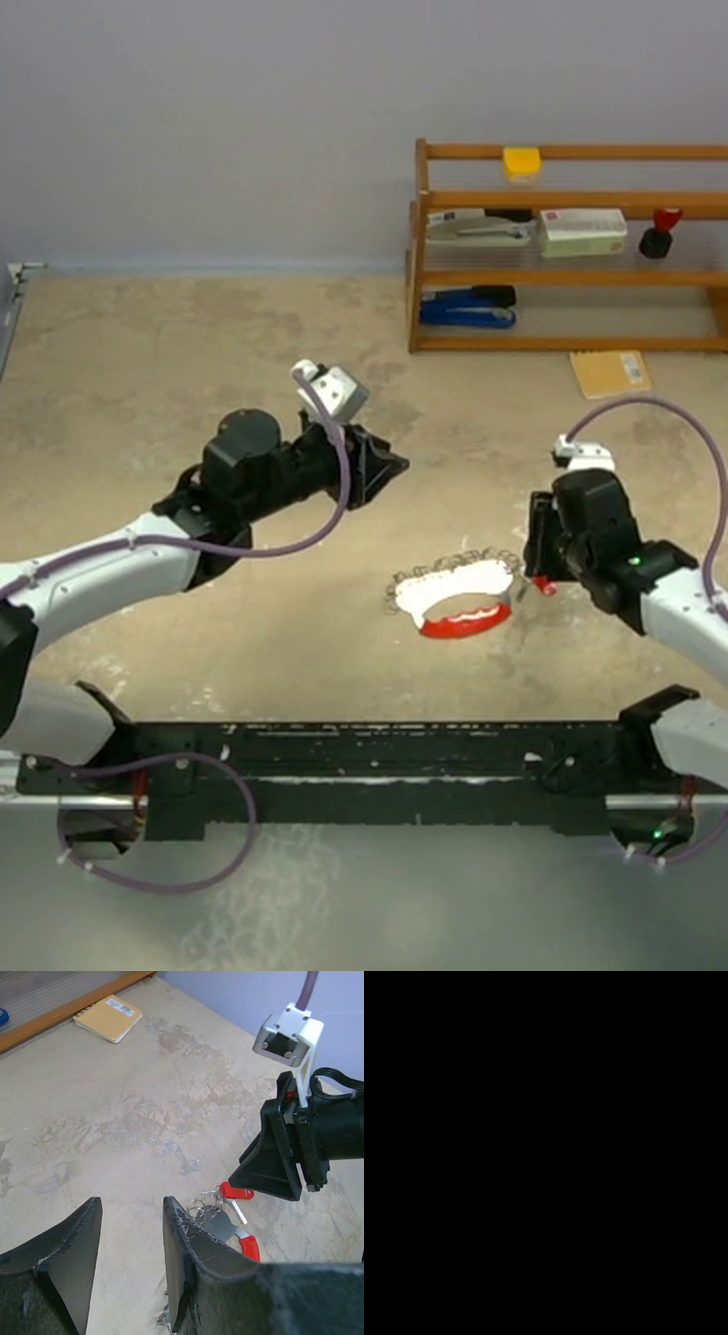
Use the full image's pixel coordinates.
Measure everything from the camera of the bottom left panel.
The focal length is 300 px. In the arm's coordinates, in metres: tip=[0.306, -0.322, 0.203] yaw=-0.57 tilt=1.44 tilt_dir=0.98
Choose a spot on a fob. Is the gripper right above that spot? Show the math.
Fob: at (222, 1229)
Spot straight below the gripper: (100, 1283)
Offset right in the image: about 0.140 m
Offset up in the image: about 0.066 m
Image right, in the arm's axes = (cos(yaw), sin(yaw)) = (cos(-0.57), sin(-0.57)) = (0.842, -0.540)
Image up, in the arm's axes = (-sin(yaw), cos(yaw)) = (0.540, 0.842)
Move = offset right * image right + offset up * image up = 0.140 * (0.842, -0.540) + 0.066 * (0.540, 0.842) = (0.154, -0.020) m
New position = tip + move = (0.306, -0.322) + (0.154, -0.020) = (0.460, -0.342) m
Length of the move = sqrt(0.154^2 + (-0.020)^2) = 0.155 m
Lined up (within 0.02 m)? 0.155 >= 0.02, so no
